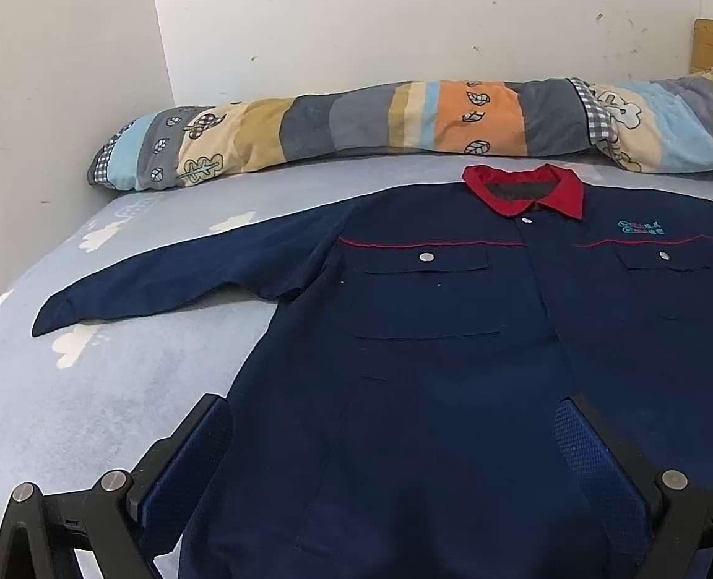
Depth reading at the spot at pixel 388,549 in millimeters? 182mm
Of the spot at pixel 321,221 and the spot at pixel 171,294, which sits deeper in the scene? the spot at pixel 321,221
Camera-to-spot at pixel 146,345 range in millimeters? 376mm
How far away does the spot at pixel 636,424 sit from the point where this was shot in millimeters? 199mm
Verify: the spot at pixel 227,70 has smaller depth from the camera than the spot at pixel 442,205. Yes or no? no
